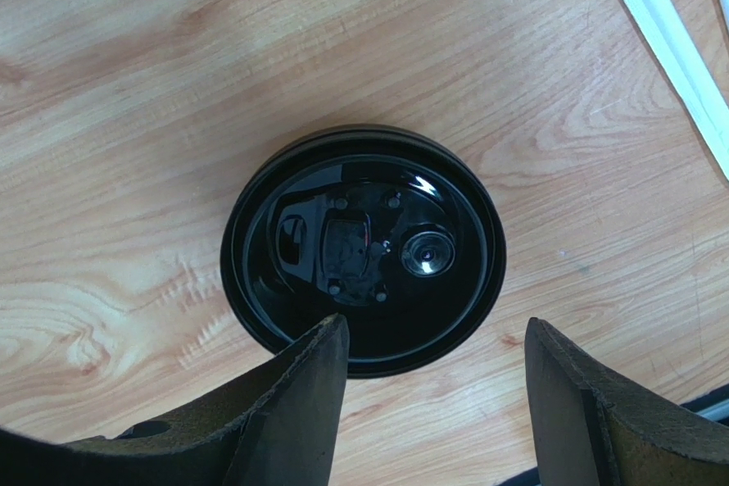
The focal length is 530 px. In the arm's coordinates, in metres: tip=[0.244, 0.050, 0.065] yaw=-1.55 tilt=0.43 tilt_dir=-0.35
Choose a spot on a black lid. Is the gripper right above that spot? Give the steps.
Black lid: pixel (364, 248)
Going straight down, the gripper lands at: (419, 267)
Offset right in the picture: about -0.018 m
Offset up in the picture: about 0.007 m
Picture right, in the arm's axes = (cos(yaw), sin(yaw)) = (cos(-1.55), sin(-1.55)) = (0.021, -1.000)
Picture up, in the arm's axes = (-sin(yaw), cos(yaw)) = (1.000, 0.021)
Move = offset right * picture right + offset up * picture up = -0.018 * (0.021, -1.000) + 0.007 * (1.000, 0.021) = (0.007, 0.018) m
Goal = tip + move = (0.244, 0.050) + (0.007, 0.018) = (0.251, 0.068) m
Length of the move = sqrt(0.007^2 + 0.018^2) = 0.019 m
Lined up (within 0.02 m)? 0.019 < 0.02, so yes
